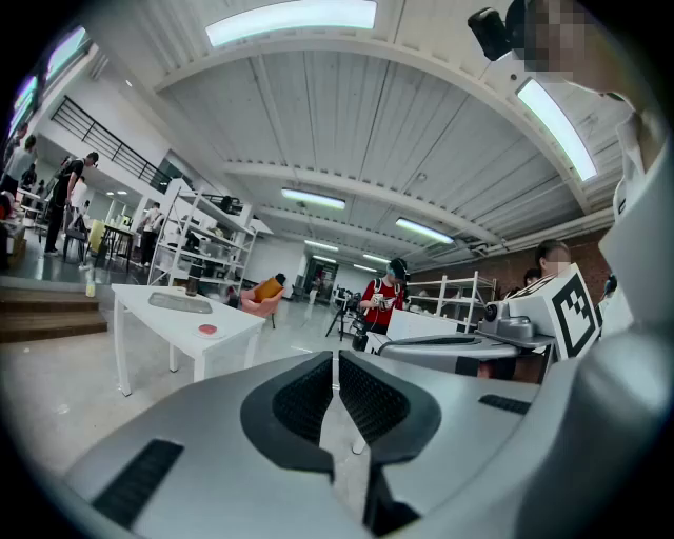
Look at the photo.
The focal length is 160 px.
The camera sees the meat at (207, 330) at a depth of 54cm.
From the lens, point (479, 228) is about 238cm away.
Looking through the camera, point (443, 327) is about 101cm away.
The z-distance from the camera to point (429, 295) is 449cm.
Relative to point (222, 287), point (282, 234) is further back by 188cm.
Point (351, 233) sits 438cm from the camera.
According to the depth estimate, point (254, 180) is 303cm from the camera.
